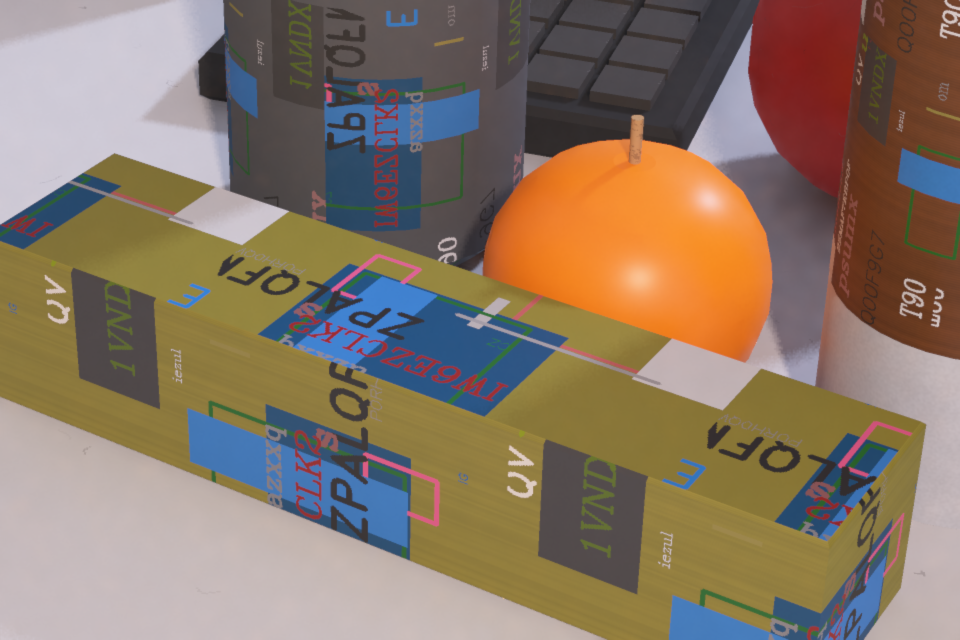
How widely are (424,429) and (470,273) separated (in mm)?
46

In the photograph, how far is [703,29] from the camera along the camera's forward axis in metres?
0.63

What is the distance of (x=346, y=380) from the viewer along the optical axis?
0.44 metres

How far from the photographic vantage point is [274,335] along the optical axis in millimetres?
446

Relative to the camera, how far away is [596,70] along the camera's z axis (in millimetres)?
608

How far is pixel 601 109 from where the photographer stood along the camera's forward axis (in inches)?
23.17

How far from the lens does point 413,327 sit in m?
0.45

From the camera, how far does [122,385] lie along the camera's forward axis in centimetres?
47.3

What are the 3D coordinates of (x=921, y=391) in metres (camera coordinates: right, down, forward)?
(0.086, 0.014, 0.453)

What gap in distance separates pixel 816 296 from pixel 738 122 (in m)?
0.09

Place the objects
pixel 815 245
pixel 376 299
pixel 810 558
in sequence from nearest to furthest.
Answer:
pixel 810 558
pixel 376 299
pixel 815 245

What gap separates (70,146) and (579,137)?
5.15 inches

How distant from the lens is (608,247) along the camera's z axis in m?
0.46

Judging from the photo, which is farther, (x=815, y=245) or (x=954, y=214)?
(x=815, y=245)

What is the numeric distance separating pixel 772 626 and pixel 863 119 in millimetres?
100

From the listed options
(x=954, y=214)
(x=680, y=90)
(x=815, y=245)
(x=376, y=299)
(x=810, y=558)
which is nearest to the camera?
(x=810, y=558)

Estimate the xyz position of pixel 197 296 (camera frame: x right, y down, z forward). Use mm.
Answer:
(-56, -5, 458)

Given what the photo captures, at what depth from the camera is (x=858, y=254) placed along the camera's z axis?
0.45 metres

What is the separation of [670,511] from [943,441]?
0.244 ft

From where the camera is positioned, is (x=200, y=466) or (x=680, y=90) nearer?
(x=200, y=466)

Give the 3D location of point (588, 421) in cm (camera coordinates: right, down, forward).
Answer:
(2.0, 1.9, 42.5)

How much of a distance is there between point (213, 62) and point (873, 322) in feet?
0.74
